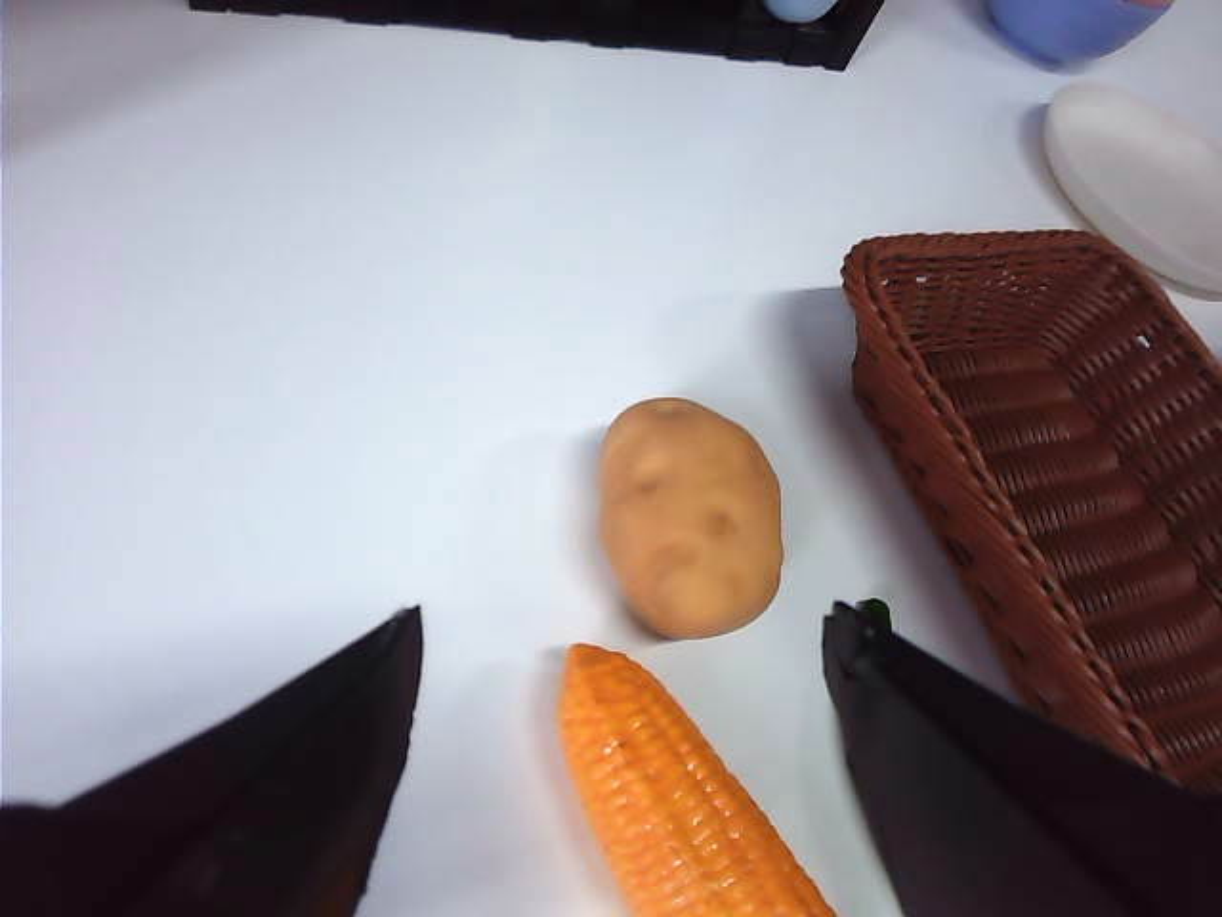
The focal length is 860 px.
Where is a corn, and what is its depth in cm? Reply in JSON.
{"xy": [678, 805], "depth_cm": 23.6}
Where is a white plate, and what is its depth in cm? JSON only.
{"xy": [1146, 182], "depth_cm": 64.4}
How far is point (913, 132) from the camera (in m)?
0.578
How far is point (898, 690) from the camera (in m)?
0.104
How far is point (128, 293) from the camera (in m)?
0.326
